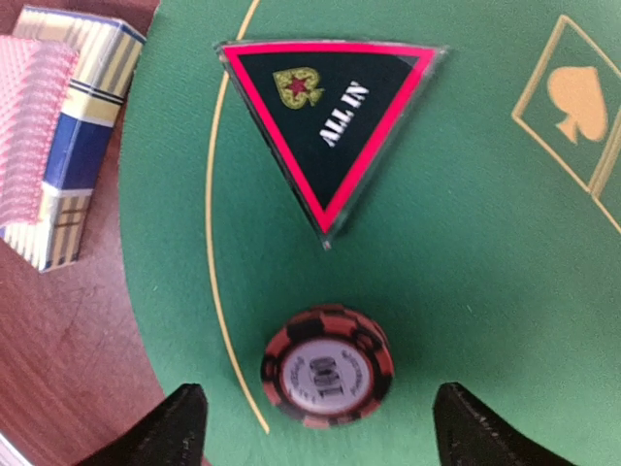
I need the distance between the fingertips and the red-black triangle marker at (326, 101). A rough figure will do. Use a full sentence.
The straight-line distance between the gripper tips and the red-black triangle marker is 9 centimetres.
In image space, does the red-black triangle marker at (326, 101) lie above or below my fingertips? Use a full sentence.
The red-black triangle marker at (326, 101) appears above the fingertips in the frame.
